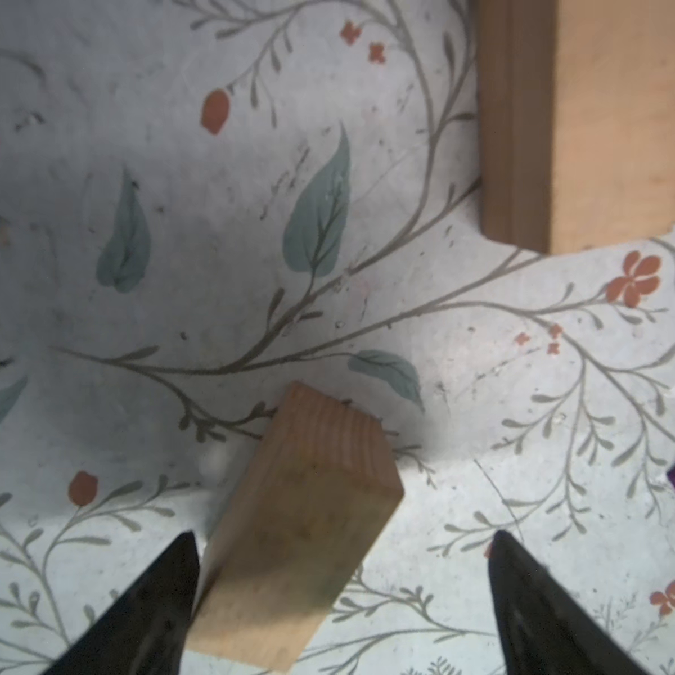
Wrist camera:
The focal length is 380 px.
Q: What distance lies between the block at (x=318, y=495) and the tips of the gripper? Roughly is fine.
A: approximately 2 centimetres
